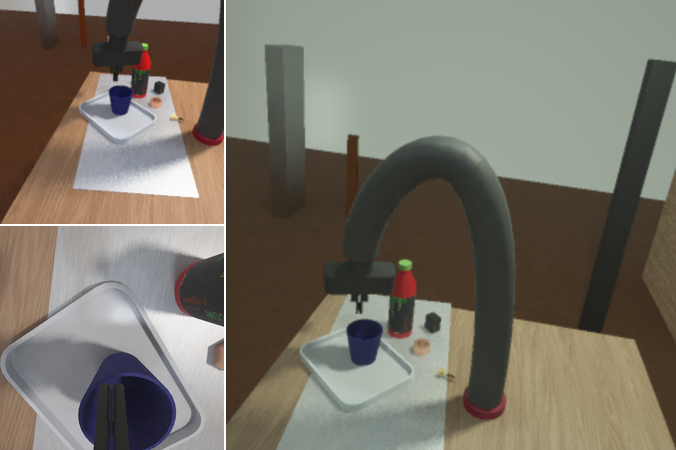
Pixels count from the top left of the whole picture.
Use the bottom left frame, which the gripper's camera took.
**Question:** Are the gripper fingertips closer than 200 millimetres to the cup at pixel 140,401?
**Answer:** Yes

